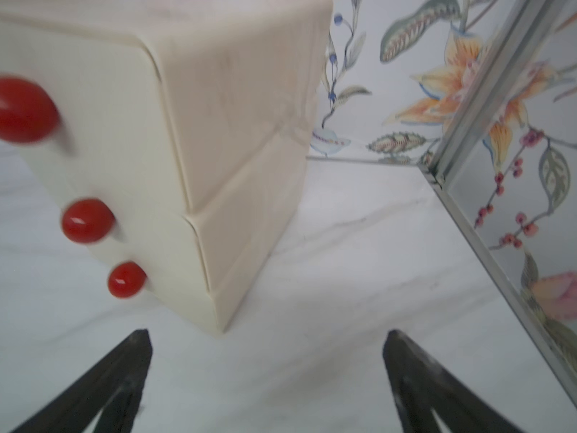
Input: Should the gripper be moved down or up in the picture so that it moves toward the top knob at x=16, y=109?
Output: up
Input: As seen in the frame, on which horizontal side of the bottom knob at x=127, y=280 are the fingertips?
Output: right
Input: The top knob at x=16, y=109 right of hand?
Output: No.
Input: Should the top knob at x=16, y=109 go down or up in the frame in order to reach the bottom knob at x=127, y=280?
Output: down
